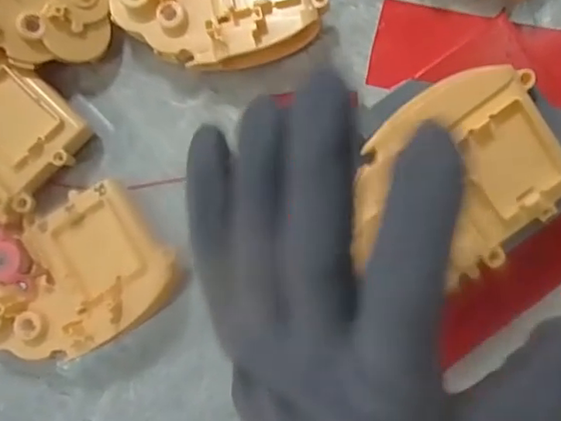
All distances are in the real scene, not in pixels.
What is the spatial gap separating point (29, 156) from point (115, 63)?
0.218 ft

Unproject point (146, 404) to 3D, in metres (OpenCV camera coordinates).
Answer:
(-0.068, 0.100, 0.323)

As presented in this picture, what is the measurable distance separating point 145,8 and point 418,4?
0.14m

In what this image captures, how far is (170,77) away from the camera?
313mm

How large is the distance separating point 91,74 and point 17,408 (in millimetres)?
182

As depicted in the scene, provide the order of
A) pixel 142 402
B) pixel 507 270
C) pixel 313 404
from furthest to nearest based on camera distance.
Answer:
pixel 142 402 → pixel 507 270 → pixel 313 404

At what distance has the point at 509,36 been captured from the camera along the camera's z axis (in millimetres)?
280

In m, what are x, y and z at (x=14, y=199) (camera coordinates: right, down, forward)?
(-0.129, -0.007, 0.301)

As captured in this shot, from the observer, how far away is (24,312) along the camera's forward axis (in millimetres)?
293

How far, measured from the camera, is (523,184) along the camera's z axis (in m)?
0.23

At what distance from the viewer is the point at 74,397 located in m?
0.33

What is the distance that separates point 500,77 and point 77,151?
217 millimetres

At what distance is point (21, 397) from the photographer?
33.1 centimetres

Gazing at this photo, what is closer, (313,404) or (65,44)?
(313,404)

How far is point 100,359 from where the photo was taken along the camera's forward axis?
322mm

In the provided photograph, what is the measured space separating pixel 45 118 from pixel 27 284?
0.268 ft

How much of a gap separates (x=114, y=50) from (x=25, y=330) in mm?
148

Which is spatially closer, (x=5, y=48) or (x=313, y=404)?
(x=313, y=404)

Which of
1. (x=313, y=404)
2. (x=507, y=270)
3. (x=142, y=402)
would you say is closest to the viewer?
(x=313, y=404)

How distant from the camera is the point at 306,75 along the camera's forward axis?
302 mm

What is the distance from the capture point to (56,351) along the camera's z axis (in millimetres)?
298

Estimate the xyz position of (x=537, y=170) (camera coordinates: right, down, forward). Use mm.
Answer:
(105, -17, 226)
